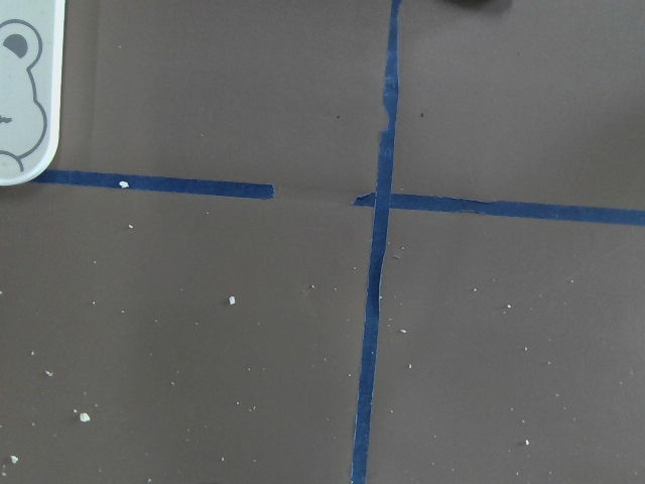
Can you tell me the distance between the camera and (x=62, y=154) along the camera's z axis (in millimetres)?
333

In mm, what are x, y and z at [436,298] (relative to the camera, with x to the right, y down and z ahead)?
(80, 41, 328)

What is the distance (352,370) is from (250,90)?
21.1 centimetres

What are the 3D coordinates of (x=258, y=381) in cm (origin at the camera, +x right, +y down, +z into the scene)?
(-4.5, 10.0, 32.9)

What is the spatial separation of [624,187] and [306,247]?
22.8 cm

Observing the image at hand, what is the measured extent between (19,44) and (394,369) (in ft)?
1.123

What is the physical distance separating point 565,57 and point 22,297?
0.420m

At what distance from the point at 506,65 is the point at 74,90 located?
12.15 inches

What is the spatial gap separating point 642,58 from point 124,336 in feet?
1.371

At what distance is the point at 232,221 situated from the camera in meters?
0.330

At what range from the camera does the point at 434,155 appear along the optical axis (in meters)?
0.328

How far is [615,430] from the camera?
12.75 inches

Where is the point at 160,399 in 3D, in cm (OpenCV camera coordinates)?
(-11.6, 11.4, 33.2)

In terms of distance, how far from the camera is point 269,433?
12.97 inches

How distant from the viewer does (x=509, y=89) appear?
0.328 meters

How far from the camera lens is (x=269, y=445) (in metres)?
0.330

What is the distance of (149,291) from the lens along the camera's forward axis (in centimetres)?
33.2

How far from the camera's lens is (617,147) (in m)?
0.328
